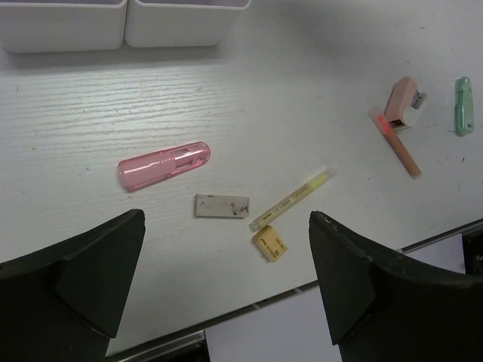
For this image, determine the depth of the pink translucent highlighter. Measure in centimetres. No need to be exact. Answer: Approx. 26 centimetres.
To get my fingers lined up with the pink translucent highlighter, which way and how far do I move sideways, in centimetres? No need to be exact. Answer: 8 centimetres left.
